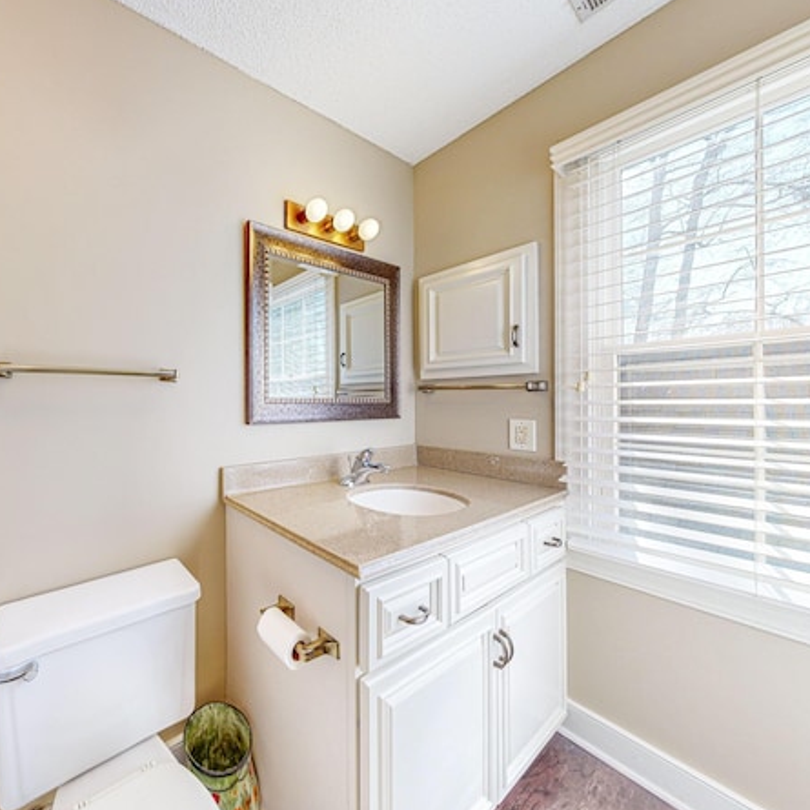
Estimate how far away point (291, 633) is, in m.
0.856
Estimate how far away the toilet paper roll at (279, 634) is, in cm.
87.8
